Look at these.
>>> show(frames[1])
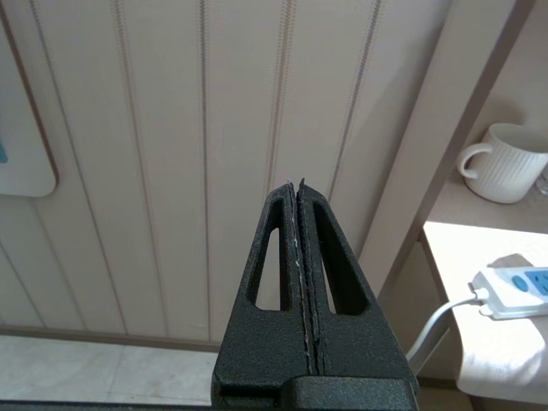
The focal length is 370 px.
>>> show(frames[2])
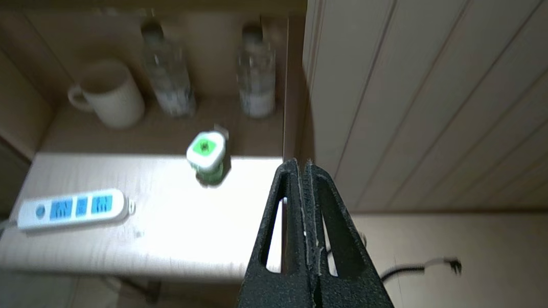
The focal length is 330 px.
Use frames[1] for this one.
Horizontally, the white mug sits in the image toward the right.
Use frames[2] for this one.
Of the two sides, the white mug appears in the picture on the left.
